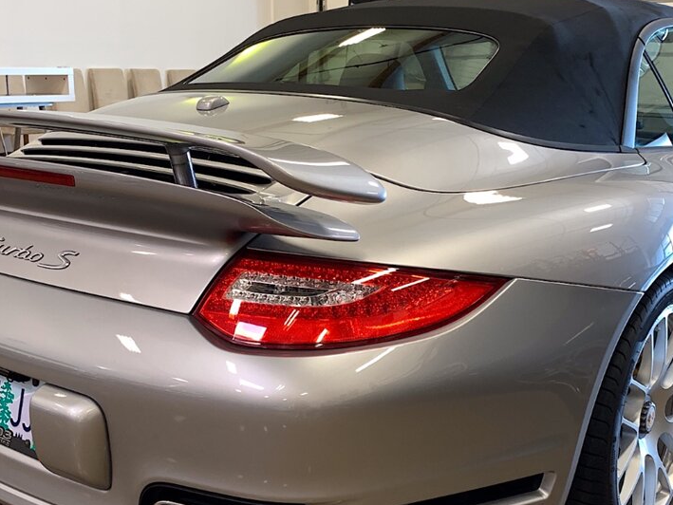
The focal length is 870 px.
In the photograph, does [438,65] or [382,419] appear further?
[438,65]

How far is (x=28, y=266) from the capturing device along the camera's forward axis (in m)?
1.41

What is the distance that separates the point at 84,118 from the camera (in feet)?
4.96

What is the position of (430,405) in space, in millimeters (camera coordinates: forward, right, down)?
(1233, 134, 219)

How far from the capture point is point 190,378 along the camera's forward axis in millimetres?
1186

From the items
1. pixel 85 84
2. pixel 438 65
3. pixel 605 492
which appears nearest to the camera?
pixel 605 492

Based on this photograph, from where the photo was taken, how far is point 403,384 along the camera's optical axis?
1.20 m

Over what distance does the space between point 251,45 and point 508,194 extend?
1.23 meters

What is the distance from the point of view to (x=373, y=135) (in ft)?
5.17

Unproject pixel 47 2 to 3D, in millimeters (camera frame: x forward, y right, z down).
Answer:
(9218, -2947, -2541)

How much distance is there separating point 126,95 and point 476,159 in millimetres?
8581

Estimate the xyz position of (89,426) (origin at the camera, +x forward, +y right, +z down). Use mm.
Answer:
(1258, -359, 253)

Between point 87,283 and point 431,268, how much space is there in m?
0.52

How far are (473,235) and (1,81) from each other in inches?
307

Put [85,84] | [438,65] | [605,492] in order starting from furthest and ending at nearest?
[85,84] > [438,65] > [605,492]

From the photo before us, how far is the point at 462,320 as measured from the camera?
1260 mm

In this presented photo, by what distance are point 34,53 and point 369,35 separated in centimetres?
786

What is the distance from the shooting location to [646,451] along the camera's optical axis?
67.1 inches

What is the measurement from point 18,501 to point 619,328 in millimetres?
1048

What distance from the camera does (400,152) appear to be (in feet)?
4.92

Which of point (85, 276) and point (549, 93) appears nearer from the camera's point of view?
point (85, 276)

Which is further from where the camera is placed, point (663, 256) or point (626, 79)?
point (626, 79)

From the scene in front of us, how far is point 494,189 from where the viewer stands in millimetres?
1468
